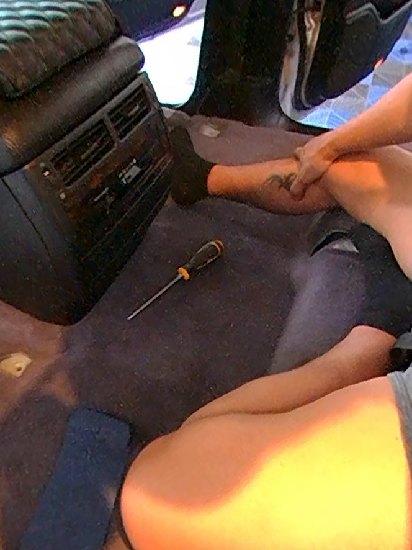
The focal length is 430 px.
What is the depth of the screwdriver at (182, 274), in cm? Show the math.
Edge pixels: (128, 320), (222, 242)
Physical size across the view ≈ 23.0 cm
Size in the image = √((222 - 128)² + (320 - 242)²) = 122 px
Distance = focal length × physical size / size in the image = 430 × 23.0 / 122 = 81.1 cm
